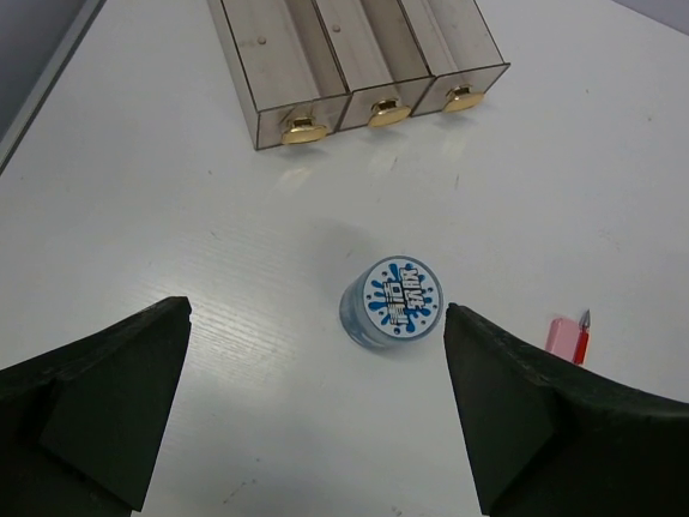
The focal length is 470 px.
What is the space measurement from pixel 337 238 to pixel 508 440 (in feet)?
1.083

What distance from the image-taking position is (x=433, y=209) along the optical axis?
44.6cm

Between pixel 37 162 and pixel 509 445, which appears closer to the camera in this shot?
pixel 509 445

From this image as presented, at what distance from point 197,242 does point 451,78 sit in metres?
0.263

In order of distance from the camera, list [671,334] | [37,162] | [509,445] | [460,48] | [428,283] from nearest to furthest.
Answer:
[509,445], [428,283], [37,162], [460,48], [671,334]

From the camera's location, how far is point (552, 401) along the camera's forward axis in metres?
0.076

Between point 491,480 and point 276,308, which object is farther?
point 276,308

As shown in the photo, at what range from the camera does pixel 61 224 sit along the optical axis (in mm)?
369

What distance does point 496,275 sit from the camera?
443mm

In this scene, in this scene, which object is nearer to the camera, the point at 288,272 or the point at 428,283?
the point at 428,283

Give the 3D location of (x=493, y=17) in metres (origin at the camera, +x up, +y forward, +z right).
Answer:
(0.269, 0.524, 0.165)

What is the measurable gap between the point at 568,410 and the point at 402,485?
1.133ft

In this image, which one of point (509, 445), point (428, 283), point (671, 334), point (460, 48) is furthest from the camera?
point (671, 334)

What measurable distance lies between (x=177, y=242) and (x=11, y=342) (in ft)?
0.461

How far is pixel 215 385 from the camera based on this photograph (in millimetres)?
365

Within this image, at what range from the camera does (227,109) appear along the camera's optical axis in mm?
426

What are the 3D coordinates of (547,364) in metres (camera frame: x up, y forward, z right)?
(-0.021, 0.094, 0.040)

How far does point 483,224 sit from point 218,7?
31.1cm

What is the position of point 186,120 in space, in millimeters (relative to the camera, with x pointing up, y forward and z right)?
(123, 414, -141)

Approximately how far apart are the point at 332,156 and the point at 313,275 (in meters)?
0.115

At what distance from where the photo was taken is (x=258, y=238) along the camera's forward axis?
40.2 cm

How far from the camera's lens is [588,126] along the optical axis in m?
0.514

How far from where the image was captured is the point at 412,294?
1.136 feet
